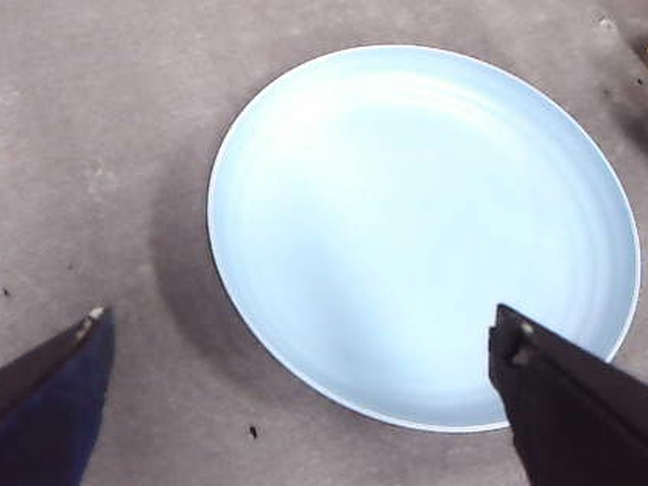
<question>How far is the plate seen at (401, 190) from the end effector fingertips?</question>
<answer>23.1 cm.</answer>
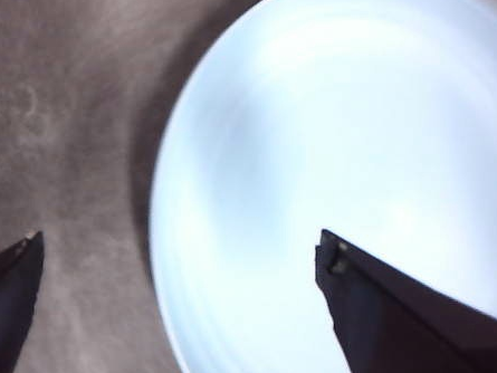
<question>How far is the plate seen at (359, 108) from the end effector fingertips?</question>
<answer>12.0 cm.</answer>
